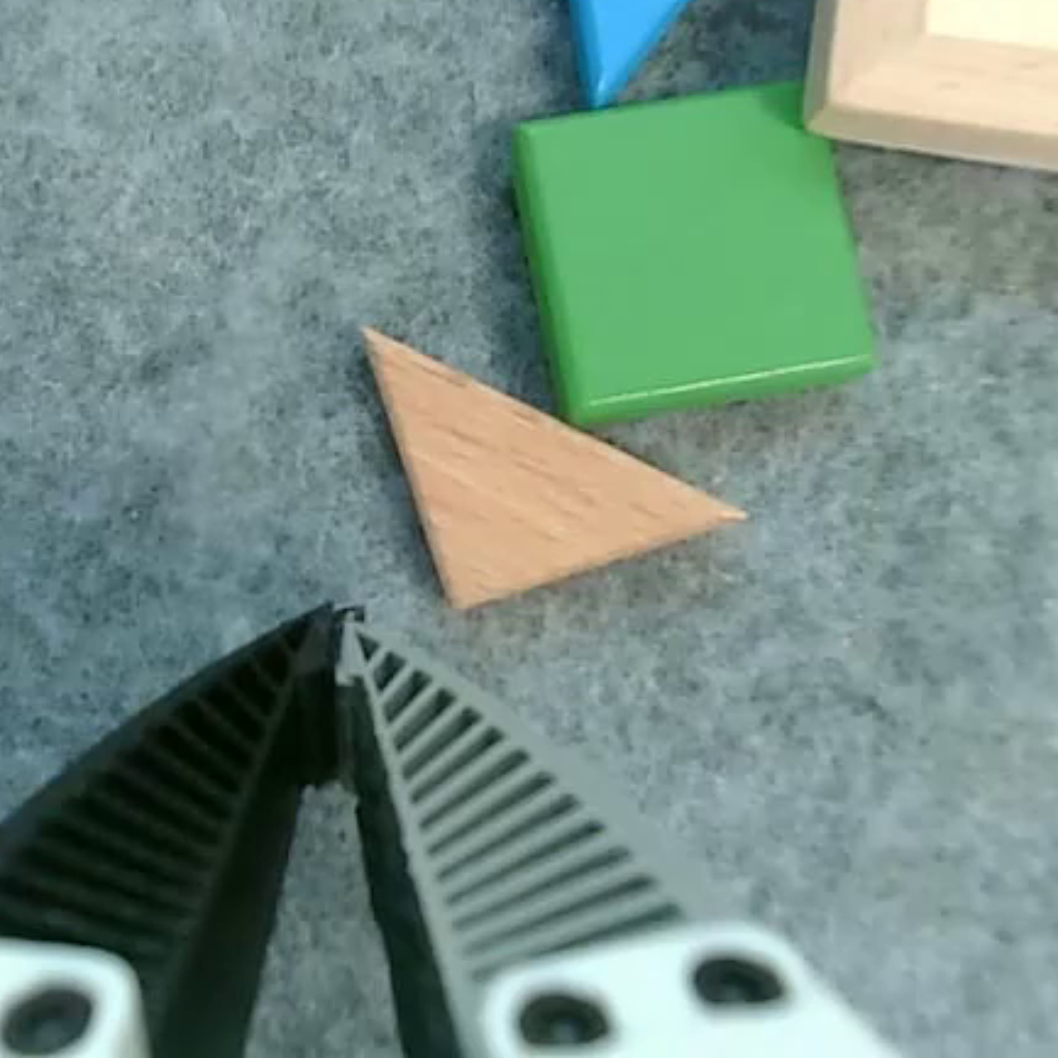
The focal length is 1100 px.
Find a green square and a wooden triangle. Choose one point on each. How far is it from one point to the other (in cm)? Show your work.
Green square: pixel (692, 250), depth ~ 12.6 cm
Wooden triangle: pixel (529, 502), depth ~ 12.6 cm
Difference across the image ~ 3.4 cm
Depth difference = 12.6 - 12.6 = 0.0 cm
Distance = sqrt(difference across the image**2 + depth difference**2) = sqrt(3.4**2 + 0.0**2) = 3.4 cm
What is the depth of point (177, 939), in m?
0.081
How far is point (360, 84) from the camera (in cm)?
13.8
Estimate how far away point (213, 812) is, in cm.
9.6
